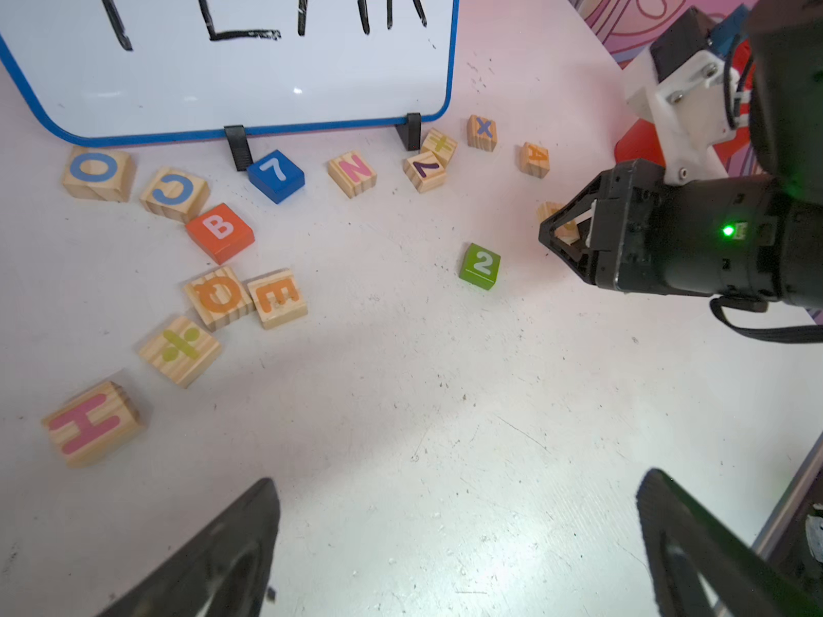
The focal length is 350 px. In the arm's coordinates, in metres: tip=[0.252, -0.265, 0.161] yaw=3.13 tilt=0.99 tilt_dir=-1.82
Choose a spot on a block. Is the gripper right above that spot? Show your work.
Block: pixel (95, 422)
Where the gripper would land: (364, 497)
Error right in the image ≈ -0.143 m
Error up in the image ≈ 0.032 m
Image right, in the arm's axes = (cos(yaw), sin(yaw)) = (cos(3.13), sin(3.13)) = (-1.000, 0.012)
Image up, in the arm's axes = (-sin(yaw), cos(yaw)) = (-0.012, -1.000)
Move = error right * image right + error up * image up = -0.143 * (-1.000, 0.012) + 0.032 * (-0.012, -1.000) = (0.143, -0.034) m
Target = tip + move = (0.252, -0.265) + (0.143, -0.034) = (0.395, -0.299) m
Distance to move = sqrt(0.143^2 + (-0.034)^2) = 0.147 m
Lined up (within 0.02 m)? 0.147 >= 0.02, so no
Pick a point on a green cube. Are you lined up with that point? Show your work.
Green cube: pixel (479, 271)
Where the gripper would land: (364, 497)
Error right in the image ≈ 0.078 m
Error up in the image ≈ 0.160 m
Image right, in the arm's axes = (cos(yaw), sin(yaw)) = (cos(3.13), sin(3.13)) = (-1.000, 0.012)
Image up, in the arm's axes = (-sin(yaw), cos(yaw)) = (-0.012, -1.000)
Move = error right * image right + error up * image up = 0.078 * (-1.000, 0.012) + 0.160 * (-0.012, -1.000) = (-0.080, -0.159) m
Target = tip + move = (0.252, -0.265) + (-0.080, -0.159) = (0.172, -0.424) m
Distance to move = sqrt((-0.080)^2 + (-0.159)^2) = 0.178 m
Lined up (within 0.02 m)? 0.178 >= 0.02, so no
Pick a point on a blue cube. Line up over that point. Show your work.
Blue cube: pixel (276, 176)
Where the gripper would land: (364, 497)
Error right in the image ≈ -0.091 m
Error up in the image ≈ 0.206 m
Image right, in the arm's axes = (cos(yaw), sin(yaw)) = (cos(3.13), sin(3.13)) = (-1.000, 0.012)
Image up, in the arm's axes = (-sin(yaw), cos(yaw)) = (-0.012, -1.000)
Move = error right * image right + error up * image up = -0.091 * (-1.000, 0.012) + 0.206 * (-0.012, -1.000) = (0.089, -0.207) m
Target = tip + move = (0.252, -0.265) + (0.089, -0.207) = (0.341, -0.472) m
Distance to move = sqrt(0.089^2 + (-0.207)^2) = 0.225 m
Lined up to begin with (within 0.02 m)? 0.225 >= 0.02, so no
